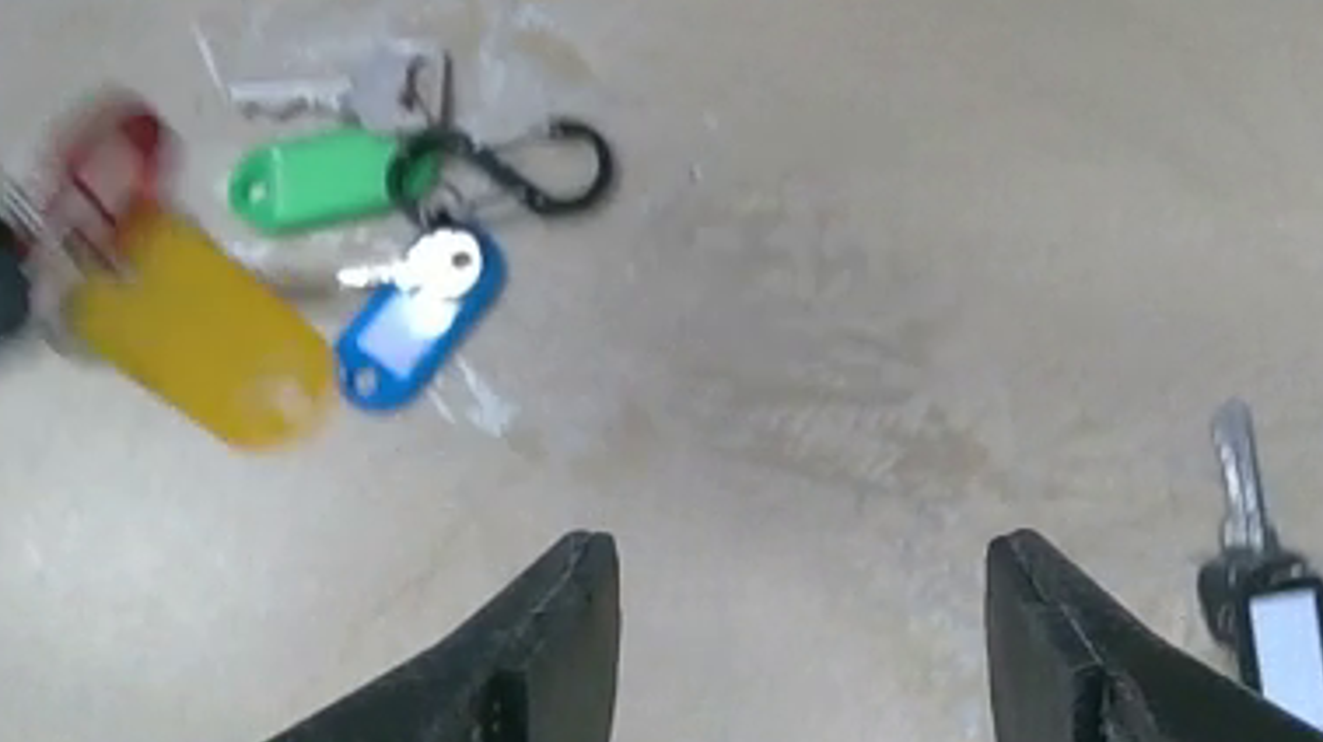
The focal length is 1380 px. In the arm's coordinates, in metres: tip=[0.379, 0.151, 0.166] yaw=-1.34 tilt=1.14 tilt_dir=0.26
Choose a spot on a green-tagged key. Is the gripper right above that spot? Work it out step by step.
Green-tagged key: at (309, 183)
Going straight down, the gripper lands at: (843, 661)
Offset right in the picture: about -0.122 m
Offset up in the picture: about 0.109 m
Picture right, in the arm's axes = (cos(yaw), sin(yaw)) = (cos(-1.34), sin(-1.34)) = (0.229, -0.973)
Picture up, in the arm's axes = (-sin(yaw), cos(yaw)) = (0.973, 0.229)
Move = offset right * picture right + offset up * picture up = -0.122 * (0.229, -0.973) + 0.109 * (0.973, 0.229) = (0.078, 0.144) m
Goal = tip + move = (0.379, 0.151) + (0.078, 0.144) = (0.457, 0.295) m
Length of the move = sqrt(0.078^2 + 0.144^2) = 0.164 m
Lined up (within 0.02 m)? 0.164 >= 0.02, so no
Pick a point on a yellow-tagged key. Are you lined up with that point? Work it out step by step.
Yellow-tagged key: at (183, 323)
Going straight down, the gripper lands at: (843, 661)
Offset right in the picture: about -0.078 m
Offset up in the picture: about 0.032 m
Picture right, in the arm's axes = (cos(yaw), sin(yaw)) = (cos(-1.34), sin(-1.34)) = (0.229, -0.973)
Picture up, in the arm's axes = (-sin(yaw), cos(yaw)) = (0.973, 0.229)
Move = offset right * picture right + offset up * picture up = -0.078 * (0.229, -0.973) + 0.032 * (0.973, 0.229) = (0.013, 0.083) m
Goal = tip + move = (0.379, 0.151) + (0.013, 0.083) = (0.392, 0.234) m
Length of the move = sqrt(0.013^2 + 0.083^2) = 0.084 m
Lined up (within 0.02 m)? 0.084 >= 0.02, so no
